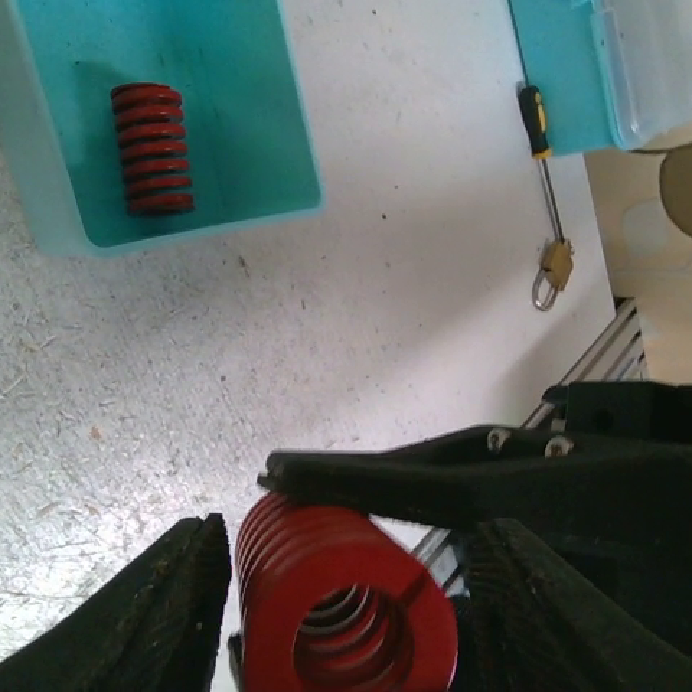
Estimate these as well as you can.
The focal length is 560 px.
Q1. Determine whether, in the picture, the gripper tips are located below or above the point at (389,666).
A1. above

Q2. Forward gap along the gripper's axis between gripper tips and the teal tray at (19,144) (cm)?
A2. 14.3

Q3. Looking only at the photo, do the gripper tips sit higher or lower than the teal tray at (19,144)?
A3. lower

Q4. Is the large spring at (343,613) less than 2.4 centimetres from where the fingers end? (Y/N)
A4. Y

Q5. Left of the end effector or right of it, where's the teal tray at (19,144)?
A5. left

